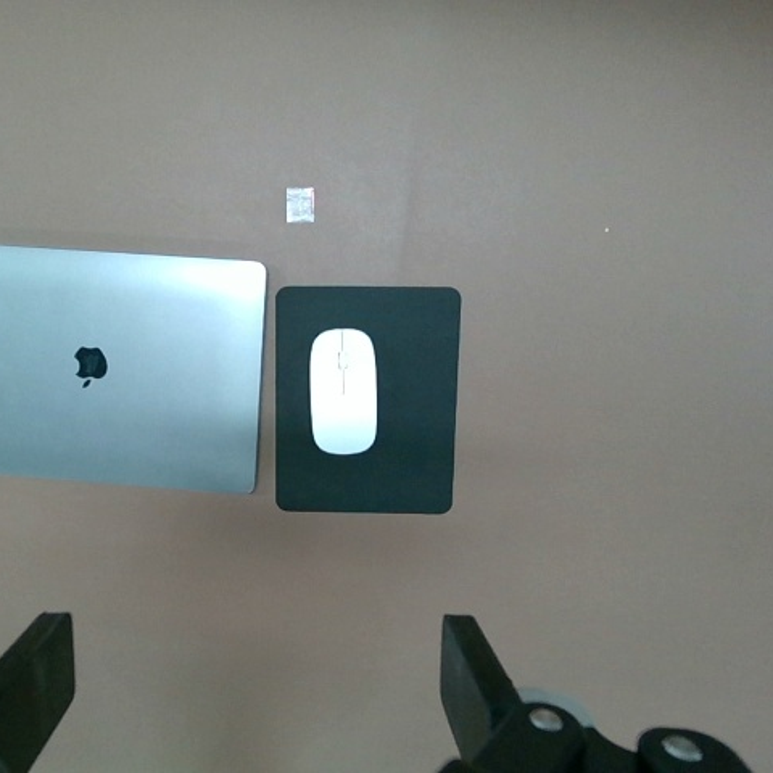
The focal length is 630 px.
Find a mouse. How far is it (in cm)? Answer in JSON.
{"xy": [342, 350], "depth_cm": 55.6}
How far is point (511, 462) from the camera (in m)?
0.569
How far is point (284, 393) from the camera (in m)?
0.567
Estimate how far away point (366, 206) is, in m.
0.540
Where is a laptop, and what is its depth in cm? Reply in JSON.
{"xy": [87, 366], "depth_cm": 56.4}
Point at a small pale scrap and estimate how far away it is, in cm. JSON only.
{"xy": [298, 197], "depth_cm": 54.1}
